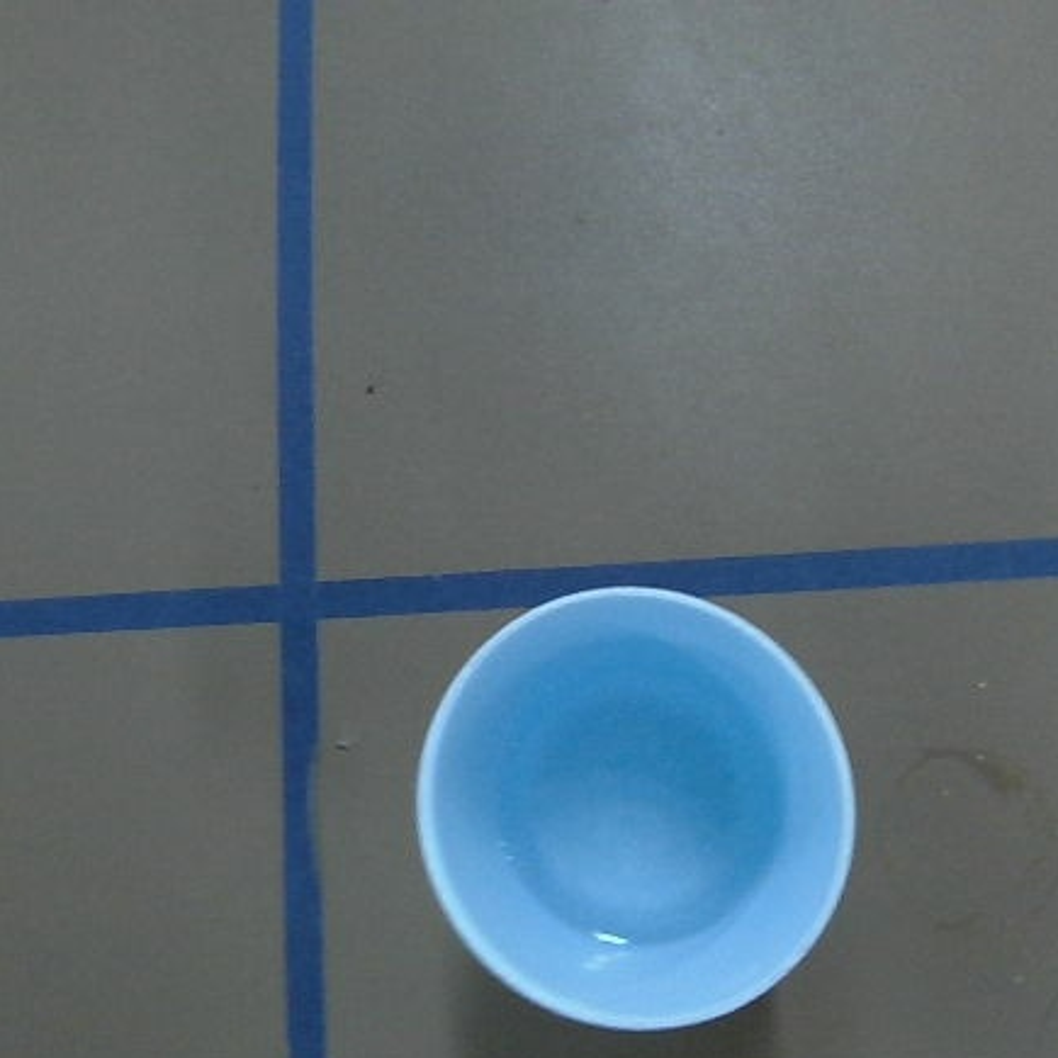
The physical width of the blue cup comes out to 3.4 in.
